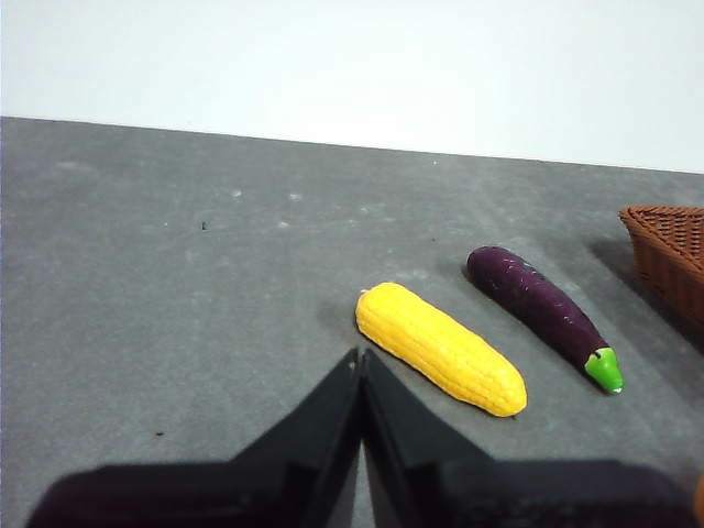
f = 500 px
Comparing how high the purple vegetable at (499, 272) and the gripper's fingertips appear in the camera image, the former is higher.
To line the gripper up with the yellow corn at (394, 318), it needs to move 2.4 cm to the right.
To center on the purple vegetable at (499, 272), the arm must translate right.
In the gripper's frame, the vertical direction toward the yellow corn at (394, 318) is down.
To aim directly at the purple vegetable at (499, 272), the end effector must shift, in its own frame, down.
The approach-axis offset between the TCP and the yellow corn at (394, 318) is 20.0 cm.
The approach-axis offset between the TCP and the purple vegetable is 28.9 cm.
